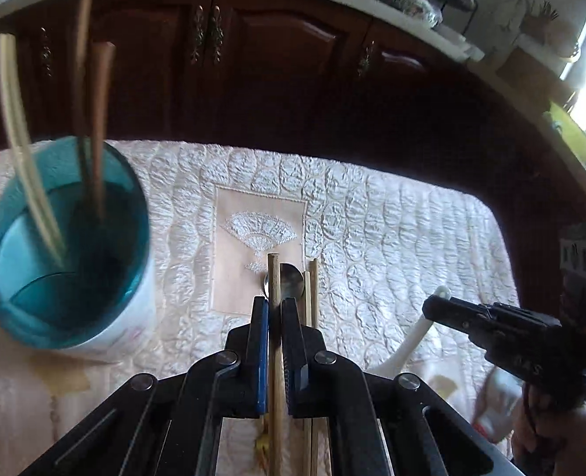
Question: Is it the case that the spot at [237, 99] is closer to the camera than the spot at [318, 16]? Format: JSON
Answer: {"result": false}

Question: Is the camera closer to the spot at [181, 209] than to the spot at [240, 70]? Format: JSON
Answer: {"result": true}

Question: How far away does the spot at [444, 51] sit from the point where this was shot? Report lengths in metres. Format: JSON
Answer: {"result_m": 0.597}

Question: Let me know the depth of the spot at [199, 202]. Report lengths in metres. Format: JSON
Answer: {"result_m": 0.273}

Question: At what distance from the camera does the spot at [496, 311] appear? Report lengths in metres. Format: JSON
Answer: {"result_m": 0.177}

Question: how far apart the spot at [240, 70] and the spot at [199, 202]
Report lengths in metres. Format: JSON
Answer: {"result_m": 0.497}

